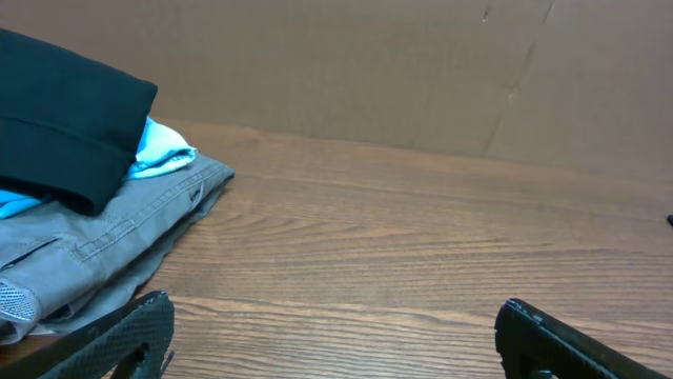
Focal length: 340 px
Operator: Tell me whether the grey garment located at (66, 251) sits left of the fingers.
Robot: Yep.
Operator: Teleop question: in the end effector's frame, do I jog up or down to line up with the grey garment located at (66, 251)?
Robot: Down.
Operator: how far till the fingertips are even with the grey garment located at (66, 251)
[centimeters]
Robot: ~10.4 cm.
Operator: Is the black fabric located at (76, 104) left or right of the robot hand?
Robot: Left.
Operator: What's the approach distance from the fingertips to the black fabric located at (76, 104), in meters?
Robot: ~0.215 m.
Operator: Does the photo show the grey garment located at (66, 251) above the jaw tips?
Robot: Yep.
